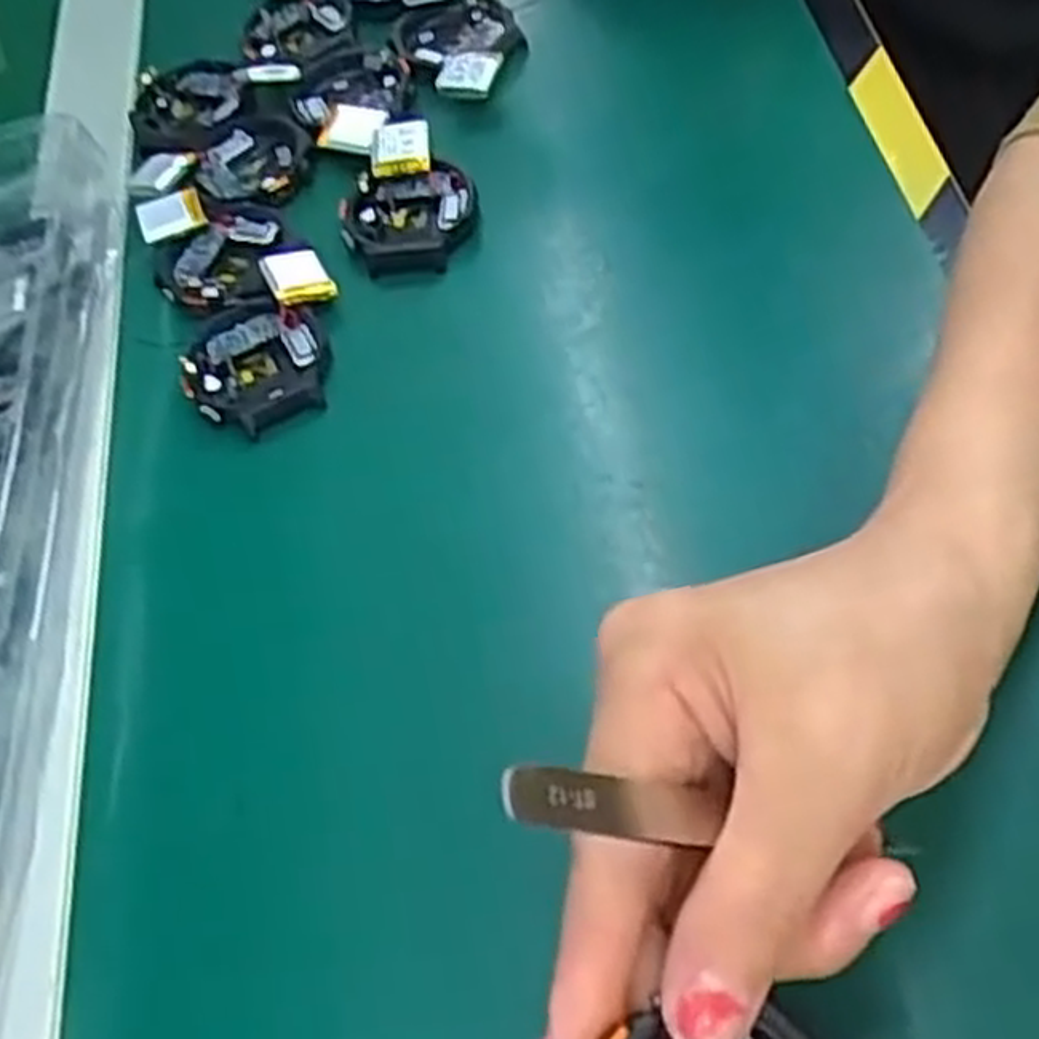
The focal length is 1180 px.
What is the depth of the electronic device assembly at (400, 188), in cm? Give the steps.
Edges: (408, 118), (408, 272)
Real span ≈ 5.6 cm
Span in the image = 272 - 118 = 154 px
Distance = focal length * real span / span in the image = 1180 * 5.6 / 154 = 42.9 cm
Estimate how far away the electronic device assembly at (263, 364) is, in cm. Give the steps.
Edges: (178, 362), (331, 362)
Real span ≈ 5.2 cm
Span in the image = 331 - 178 = 153 px
Distance = focal length * real span / span in the image = 1180 * 5.2 / 153 = 40.1 cm
